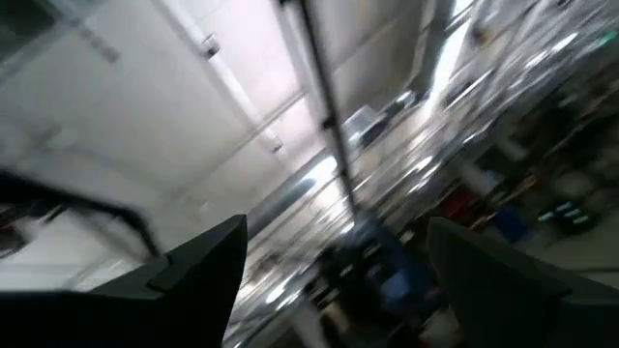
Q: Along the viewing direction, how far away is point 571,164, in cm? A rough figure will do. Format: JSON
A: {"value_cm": 444}
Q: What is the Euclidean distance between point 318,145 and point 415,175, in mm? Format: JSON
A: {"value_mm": 2667}
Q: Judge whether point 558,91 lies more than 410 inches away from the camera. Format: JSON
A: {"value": false}
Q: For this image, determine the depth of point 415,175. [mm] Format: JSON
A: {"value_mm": 5363}
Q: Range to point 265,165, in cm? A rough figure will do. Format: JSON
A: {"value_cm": 299}
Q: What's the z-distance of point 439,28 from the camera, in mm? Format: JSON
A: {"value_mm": 3139}
